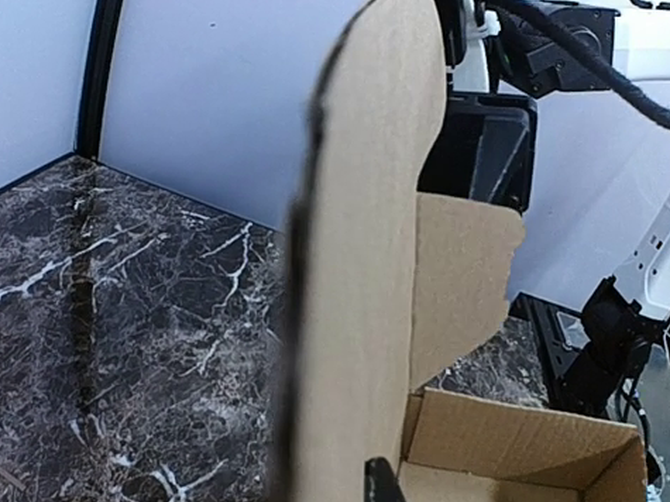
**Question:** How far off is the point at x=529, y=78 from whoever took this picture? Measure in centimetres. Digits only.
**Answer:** 26.4

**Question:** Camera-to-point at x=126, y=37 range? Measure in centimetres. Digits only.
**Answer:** 63.3

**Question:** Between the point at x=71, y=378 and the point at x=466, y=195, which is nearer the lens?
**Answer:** point at x=466, y=195

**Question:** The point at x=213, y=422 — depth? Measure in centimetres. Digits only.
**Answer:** 36.1

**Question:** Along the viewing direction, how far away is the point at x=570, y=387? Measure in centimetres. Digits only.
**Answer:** 50.0

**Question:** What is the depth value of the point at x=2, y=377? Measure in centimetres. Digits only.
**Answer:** 31.6

